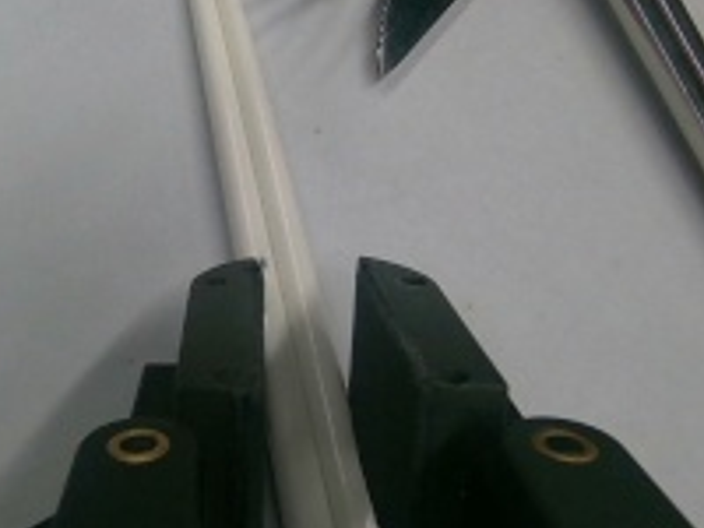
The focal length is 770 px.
Prompt: Need to know the nearer one: point [543, 47] or the white chopsticks located at [244, 117].
Response: the white chopsticks located at [244, 117]

Prompt: Figure out whether point [660, 311] or point [304, 272] is nearer the camera.
Response: point [304, 272]

Prompt: Depth to point [617, 360], please.
Response: about 5.1 inches

Prompt: Between point [543, 47] and the white chopsticks located at [244, 117], what's the distance?
Response: about 2.5 inches

Prompt: Looking at this photo, what's the depth of point [589, 12]?
Response: about 6.5 inches

